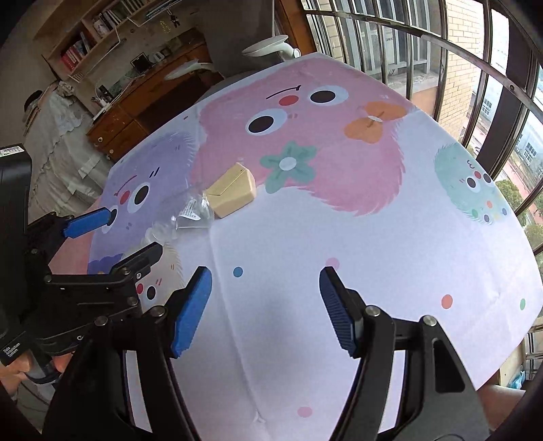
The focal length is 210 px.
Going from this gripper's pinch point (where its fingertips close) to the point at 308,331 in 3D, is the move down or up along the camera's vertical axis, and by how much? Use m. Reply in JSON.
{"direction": "down", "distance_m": 0.063}

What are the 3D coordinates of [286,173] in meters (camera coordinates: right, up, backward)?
(0.024, 0.046, -0.241)

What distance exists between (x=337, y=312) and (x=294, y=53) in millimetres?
917

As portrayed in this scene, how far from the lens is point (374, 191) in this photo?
0.626 ft

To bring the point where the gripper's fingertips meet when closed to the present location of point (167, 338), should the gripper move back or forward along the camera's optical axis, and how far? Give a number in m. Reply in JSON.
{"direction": "back", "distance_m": 0.066}

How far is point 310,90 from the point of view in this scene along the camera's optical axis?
318mm

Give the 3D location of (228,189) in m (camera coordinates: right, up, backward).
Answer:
(-0.041, 0.026, -0.226)

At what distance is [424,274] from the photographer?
0.447 feet

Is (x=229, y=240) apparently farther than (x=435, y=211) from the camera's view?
Yes

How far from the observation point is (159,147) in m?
0.404

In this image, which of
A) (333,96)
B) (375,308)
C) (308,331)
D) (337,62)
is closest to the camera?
(375,308)

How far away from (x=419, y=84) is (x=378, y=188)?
173.3cm

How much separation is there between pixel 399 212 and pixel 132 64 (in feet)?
5.976

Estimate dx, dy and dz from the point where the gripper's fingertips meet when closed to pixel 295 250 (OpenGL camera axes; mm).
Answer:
(26, 1, -63)

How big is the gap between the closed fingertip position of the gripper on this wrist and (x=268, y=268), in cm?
6.5

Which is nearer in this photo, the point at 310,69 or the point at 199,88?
the point at 310,69

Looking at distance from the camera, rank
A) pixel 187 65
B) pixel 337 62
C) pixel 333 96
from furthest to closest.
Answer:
pixel 187 65, pixel 337 62, pixel 333 96

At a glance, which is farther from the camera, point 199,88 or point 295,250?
point 199,88

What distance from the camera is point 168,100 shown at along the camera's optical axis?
106.8cm

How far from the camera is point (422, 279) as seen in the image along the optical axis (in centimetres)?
13.5

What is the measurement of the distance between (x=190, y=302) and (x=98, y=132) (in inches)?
59.66

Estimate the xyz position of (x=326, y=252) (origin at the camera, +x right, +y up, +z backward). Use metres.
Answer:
(0.055, -0.036, -0.181)

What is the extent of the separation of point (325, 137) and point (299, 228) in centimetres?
13.0

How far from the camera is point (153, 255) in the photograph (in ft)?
0.522

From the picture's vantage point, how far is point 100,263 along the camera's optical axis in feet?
0.980

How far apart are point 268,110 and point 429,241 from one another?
11.98 inches

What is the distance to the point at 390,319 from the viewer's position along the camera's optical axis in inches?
2.52
